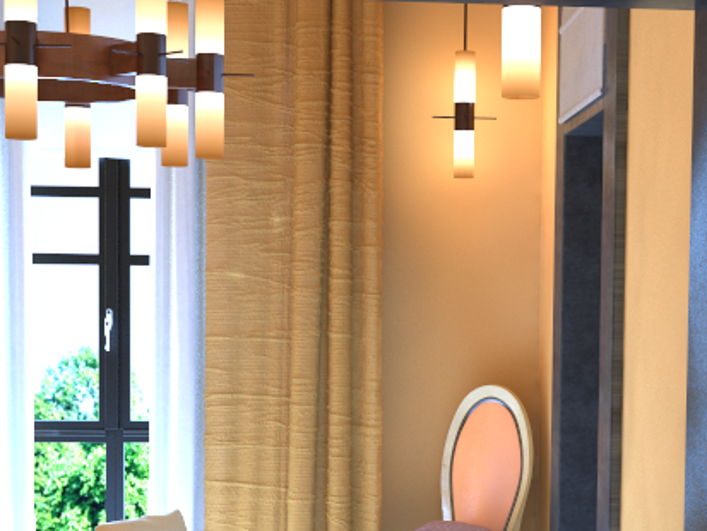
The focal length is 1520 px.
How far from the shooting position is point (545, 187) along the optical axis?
21.9 feet

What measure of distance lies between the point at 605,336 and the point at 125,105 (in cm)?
285

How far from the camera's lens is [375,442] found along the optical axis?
6.49 metres

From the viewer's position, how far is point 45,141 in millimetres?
6913

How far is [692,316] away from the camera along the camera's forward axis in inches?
118

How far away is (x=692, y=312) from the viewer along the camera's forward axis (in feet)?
9.86

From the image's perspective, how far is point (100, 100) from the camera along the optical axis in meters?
5.07

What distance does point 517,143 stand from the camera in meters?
6.73

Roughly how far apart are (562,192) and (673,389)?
6.29ft

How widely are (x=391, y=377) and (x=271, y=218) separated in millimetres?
873

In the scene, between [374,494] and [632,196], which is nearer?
[632,196]

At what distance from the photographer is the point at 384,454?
6692 millimetres

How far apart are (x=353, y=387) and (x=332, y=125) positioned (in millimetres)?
1120

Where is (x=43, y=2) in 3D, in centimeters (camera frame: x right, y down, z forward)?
(-135, -115, 692)

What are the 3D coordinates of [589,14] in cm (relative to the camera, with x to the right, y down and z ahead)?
(82, -87, 530)

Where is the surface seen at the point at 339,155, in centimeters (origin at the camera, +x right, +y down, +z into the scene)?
(-5, -46, 649)

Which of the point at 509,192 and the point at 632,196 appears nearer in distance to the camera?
the point at 632,196

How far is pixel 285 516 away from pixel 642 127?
8.90 ft

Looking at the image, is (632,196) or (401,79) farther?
(401,79)

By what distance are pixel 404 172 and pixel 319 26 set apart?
28.7 inches

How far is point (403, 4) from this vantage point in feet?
22.1
